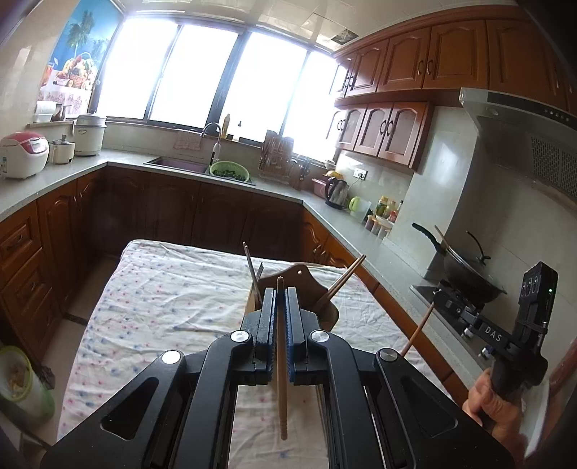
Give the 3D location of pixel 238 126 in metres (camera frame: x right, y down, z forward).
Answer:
(-0.340, -0.966, 1.767)

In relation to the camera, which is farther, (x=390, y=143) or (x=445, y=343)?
(x=390, y=143)

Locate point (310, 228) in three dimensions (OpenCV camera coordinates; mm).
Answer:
(208, -54, 1401)

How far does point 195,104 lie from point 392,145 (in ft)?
5.651

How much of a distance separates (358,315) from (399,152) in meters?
0.994

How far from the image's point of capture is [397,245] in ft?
3.562

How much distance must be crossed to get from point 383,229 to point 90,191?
1.824 m

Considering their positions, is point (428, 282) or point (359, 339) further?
point (428, 282)

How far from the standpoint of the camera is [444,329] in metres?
0.513

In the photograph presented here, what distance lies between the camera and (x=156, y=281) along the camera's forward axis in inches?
18.19

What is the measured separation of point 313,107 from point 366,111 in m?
0.778

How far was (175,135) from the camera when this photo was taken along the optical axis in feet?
5.352

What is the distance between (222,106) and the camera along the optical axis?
5.856 ft

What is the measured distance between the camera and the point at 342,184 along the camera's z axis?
1.644 meters

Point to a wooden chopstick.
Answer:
(281, 379)

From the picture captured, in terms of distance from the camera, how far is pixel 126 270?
0.449 meters

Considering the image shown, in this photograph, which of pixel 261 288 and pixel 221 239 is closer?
pixel 261 288

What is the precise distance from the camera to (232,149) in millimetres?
1790
